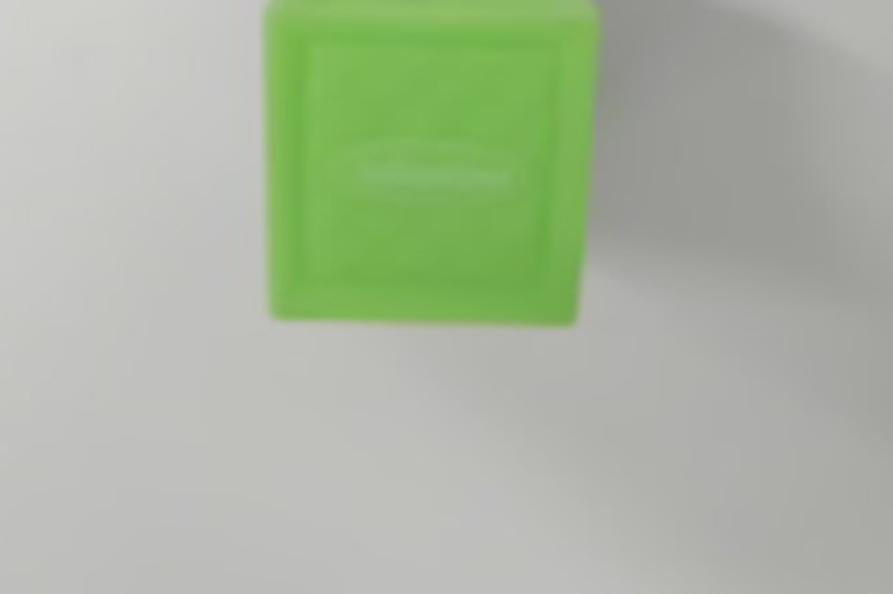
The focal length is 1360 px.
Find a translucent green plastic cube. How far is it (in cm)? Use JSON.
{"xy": [429, 65], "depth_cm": 21.9}
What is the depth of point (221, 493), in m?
0.358
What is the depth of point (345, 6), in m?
0.220
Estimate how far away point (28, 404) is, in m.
0.351
